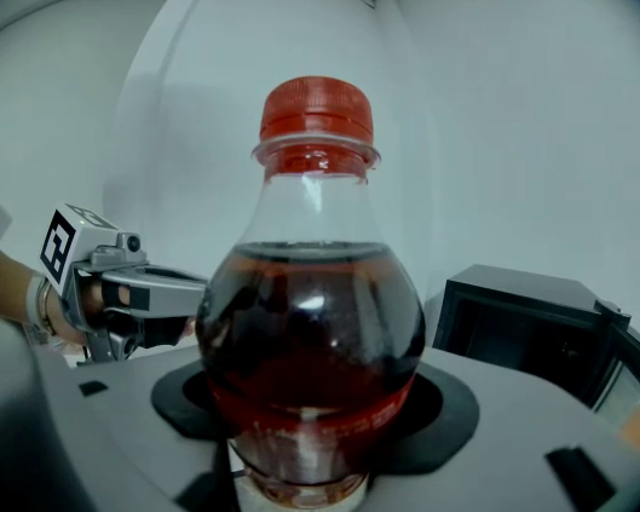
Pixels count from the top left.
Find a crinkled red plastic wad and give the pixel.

Not in frame.

For this image, determine the depth of the surface at <350, 138>. Roughly is fine. Spell it out.

Three inches.

Now find how far the upright cola bottle at <311, 338> is from the surface at <231, 188>. Roughly is fine. Spell it out.

Eighteen inches.

